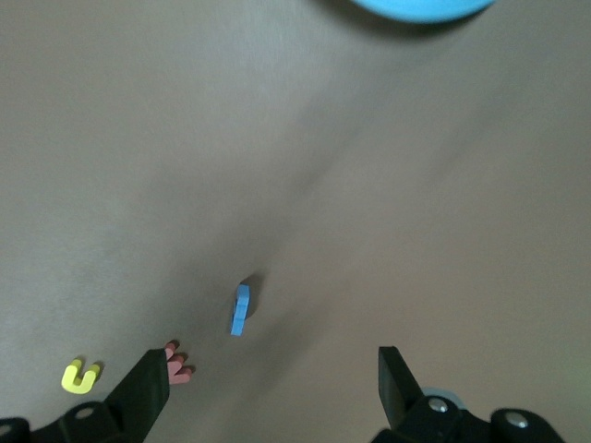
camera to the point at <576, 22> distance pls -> 10.4 in
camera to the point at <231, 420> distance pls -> 12.6 in
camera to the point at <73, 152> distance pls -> 9.7 in
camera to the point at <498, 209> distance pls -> 11.6 in
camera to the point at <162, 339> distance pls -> 11.4 in
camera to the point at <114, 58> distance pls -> 9.2 in
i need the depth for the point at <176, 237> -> 10.6 in
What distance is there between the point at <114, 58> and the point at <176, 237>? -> 5.1 in
